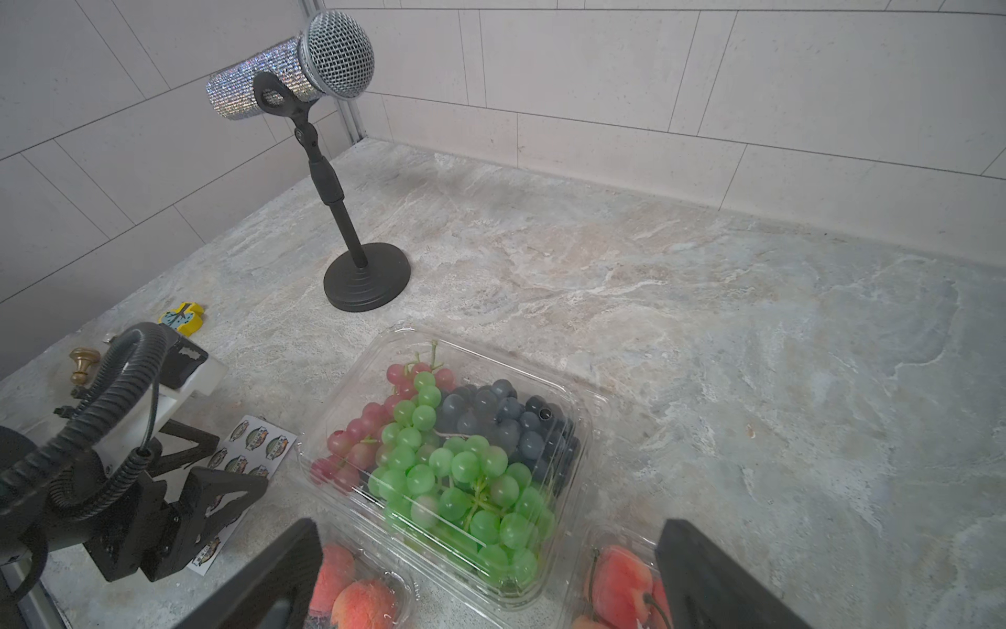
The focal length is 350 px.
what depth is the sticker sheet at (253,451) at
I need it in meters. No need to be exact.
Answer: 0.35 meters
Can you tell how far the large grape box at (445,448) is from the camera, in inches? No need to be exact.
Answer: 10 inches
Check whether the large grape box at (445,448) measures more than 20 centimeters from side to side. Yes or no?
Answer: yes
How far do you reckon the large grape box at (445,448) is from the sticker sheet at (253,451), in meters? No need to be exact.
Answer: 0.23 meters
